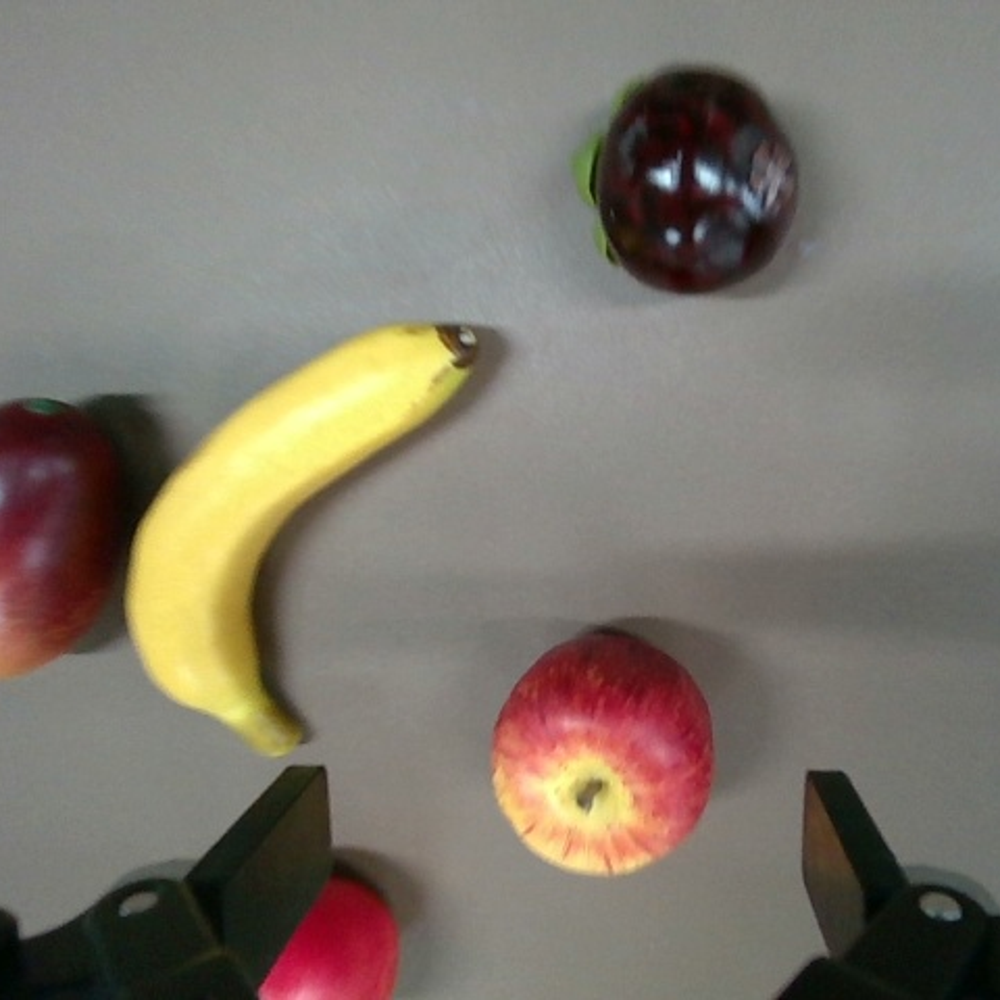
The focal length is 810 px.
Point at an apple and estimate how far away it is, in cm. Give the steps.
Position in the image: (601, 753)
Opposite edges: (603, 630), (603, 873)
Size in the image = 873 - 630 = 243 px
True size ~ 7.7 cm
Depth = focal length * true size / size in the image = 810 * 7.7 / 243 = 25.7 cm
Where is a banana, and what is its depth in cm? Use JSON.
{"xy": [259, 523], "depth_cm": 28.3}
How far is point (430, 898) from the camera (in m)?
0.345
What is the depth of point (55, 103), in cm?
29.2
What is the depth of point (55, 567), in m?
0.287
